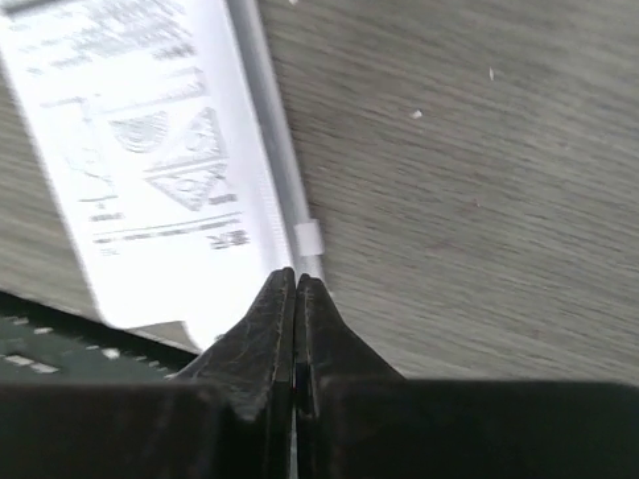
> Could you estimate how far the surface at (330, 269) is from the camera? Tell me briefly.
It's 19.1 cm away.
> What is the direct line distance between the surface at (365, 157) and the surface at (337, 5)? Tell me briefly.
Looks like 4.5 cm.
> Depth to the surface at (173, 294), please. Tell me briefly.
19.9 cm.
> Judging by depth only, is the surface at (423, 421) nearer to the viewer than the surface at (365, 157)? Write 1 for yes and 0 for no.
1
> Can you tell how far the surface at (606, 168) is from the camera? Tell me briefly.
16.8 cm from the camera.
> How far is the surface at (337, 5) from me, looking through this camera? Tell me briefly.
15.8 cm or so.
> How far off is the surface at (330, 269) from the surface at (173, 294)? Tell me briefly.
Roughly 5.6 cm.
